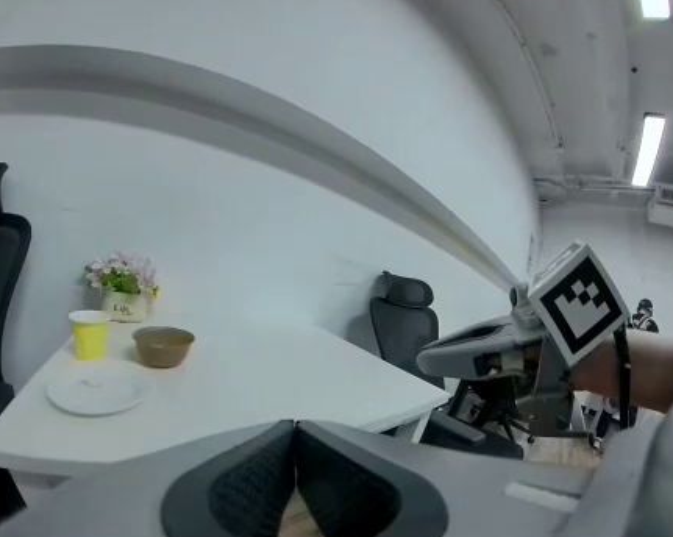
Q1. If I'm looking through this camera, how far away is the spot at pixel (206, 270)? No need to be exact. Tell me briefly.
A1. 27in.

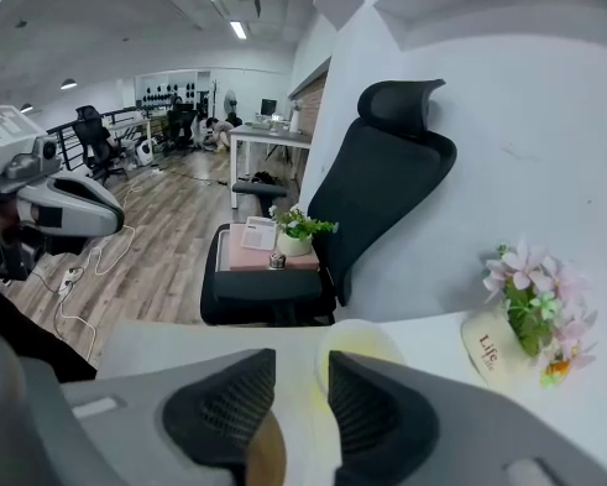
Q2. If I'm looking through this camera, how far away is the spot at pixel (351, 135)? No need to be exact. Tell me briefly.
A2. 27in.

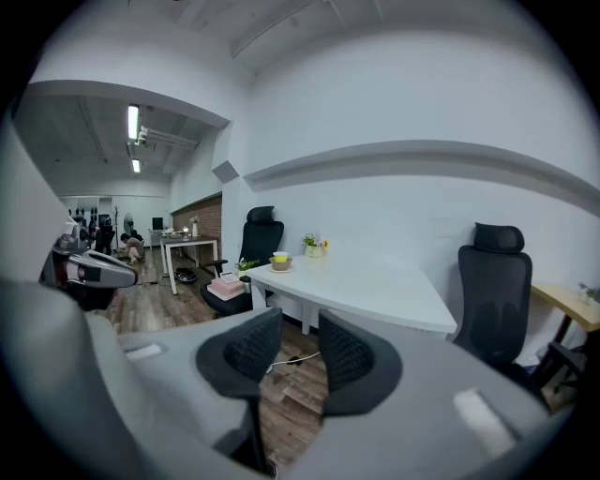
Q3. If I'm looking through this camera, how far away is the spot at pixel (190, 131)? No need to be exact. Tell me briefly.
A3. 86in.

